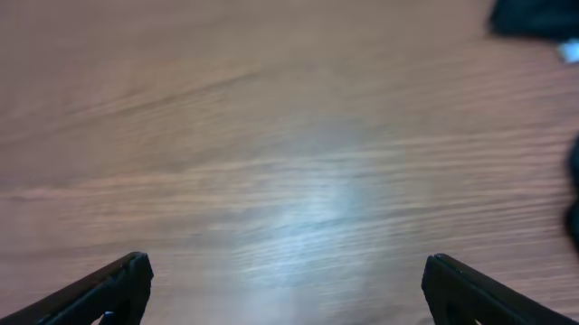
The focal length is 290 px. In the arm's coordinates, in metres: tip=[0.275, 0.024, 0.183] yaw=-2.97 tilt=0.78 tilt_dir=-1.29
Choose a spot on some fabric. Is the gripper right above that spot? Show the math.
Fabric: at (536, 18)
Going straight down, the gripper lands at: (308, 267)
Gap right in the image ≈ 0.242 m
Gap up in the image ≈ 0.248 m
Image right, in the arm's axes = (cos(yaw), sin(yaw)) = (cos(-2.97), sin(-2.97)) = (-0.985, -0.171)
Image up, in the arm's axes = (-sin(yaw), cos(yaw)) = (0.171, -0.985)
Move = gap right * image right + gap up * image up = 0.242 * (-0.985, -0.171) + 0.248 * (0.171, -0.985) = (-0.196, -0.286) m
New position = tip + move = (0.275, 0.024) + (-0.196, -0.286) = (0.079, -0.262) m
Distance to move = sqrt((-0.196)^2 + (-0.286)^2) = 0.347 m
Lined up (within 0.02 m)? 0.347 >= 0.02, so no
